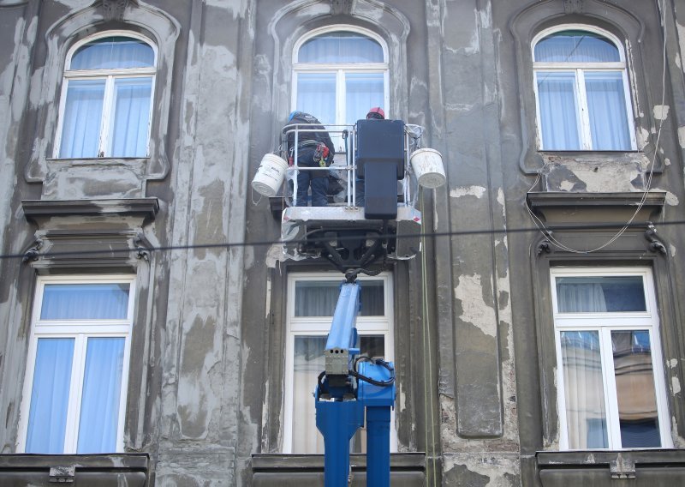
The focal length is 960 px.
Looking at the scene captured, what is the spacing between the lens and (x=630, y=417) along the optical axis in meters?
11.6

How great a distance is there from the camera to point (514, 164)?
12.7 metres

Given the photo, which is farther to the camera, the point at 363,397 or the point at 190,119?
the point at 190,119

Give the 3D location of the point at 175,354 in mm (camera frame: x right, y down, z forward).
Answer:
(-2052, 1359, 11719)

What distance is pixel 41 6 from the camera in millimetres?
14102

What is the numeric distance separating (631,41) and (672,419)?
5.45 m

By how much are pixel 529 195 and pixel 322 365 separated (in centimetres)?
343

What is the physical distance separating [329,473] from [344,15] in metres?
7.74

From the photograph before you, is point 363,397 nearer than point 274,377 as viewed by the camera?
Yes

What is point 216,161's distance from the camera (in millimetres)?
12656

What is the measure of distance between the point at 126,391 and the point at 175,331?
1.00 metres

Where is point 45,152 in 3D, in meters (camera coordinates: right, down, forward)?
(-4.09, -1.26, 13.19)

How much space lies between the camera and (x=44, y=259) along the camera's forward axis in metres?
12.5

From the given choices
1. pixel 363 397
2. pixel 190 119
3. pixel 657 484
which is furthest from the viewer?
pixel 190 119

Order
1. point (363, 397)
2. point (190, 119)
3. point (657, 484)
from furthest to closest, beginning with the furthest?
point (190, 119) > point (657, 484) > point (363, 397)

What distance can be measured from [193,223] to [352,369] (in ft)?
14.5

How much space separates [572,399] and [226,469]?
4.28 m

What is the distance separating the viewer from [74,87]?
45.8ft

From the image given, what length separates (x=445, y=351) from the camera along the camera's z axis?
11578 mm

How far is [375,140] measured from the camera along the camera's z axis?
388 inches

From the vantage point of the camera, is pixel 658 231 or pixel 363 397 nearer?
pixel 363 397

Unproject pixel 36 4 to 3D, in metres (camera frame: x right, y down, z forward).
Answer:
(-4.49, -3.50, 14.02)

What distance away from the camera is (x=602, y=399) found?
11.8m
